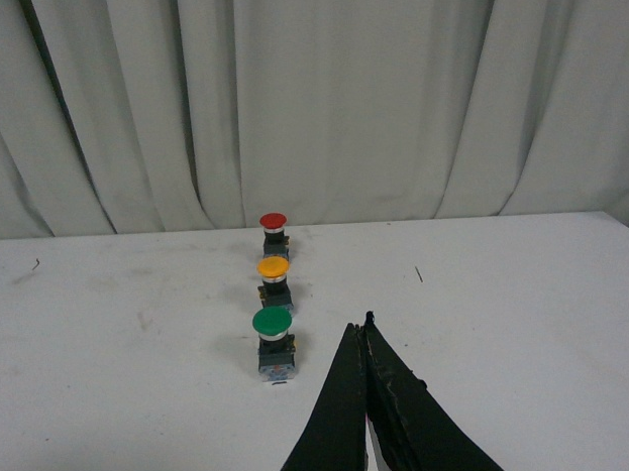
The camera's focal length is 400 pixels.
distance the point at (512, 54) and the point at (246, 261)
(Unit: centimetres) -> 48.2 centimeters
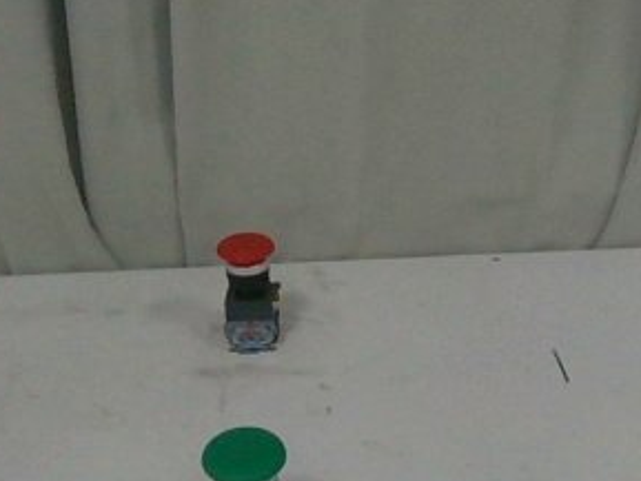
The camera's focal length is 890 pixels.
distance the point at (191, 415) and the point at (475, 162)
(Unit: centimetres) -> 29.1 centimeters
